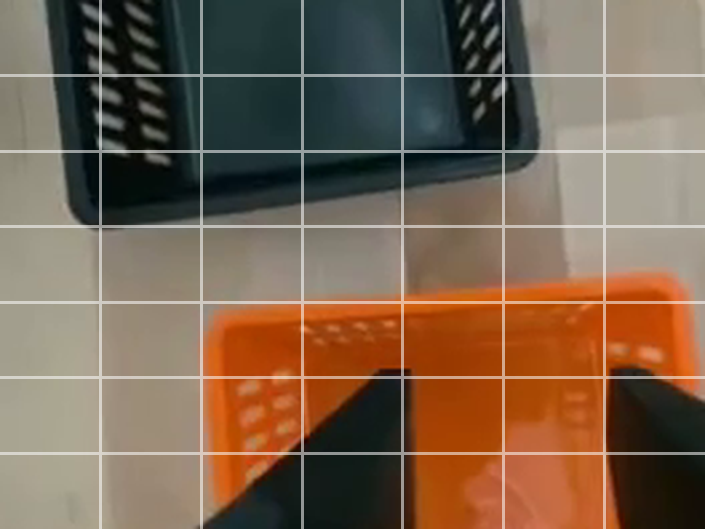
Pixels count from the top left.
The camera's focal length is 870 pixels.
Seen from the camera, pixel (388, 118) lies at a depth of 261 mm.
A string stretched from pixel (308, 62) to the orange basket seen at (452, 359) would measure 99 mm.
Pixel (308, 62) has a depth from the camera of 265 mm.
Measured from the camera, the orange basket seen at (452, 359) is 254 mm away.
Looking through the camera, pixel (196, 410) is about 261 mm away.
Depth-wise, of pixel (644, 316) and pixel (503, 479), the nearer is pixel (644, 316).
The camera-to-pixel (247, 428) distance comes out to 214 mm.
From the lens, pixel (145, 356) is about 264 mm away.
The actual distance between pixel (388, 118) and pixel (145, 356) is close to 101 mm.
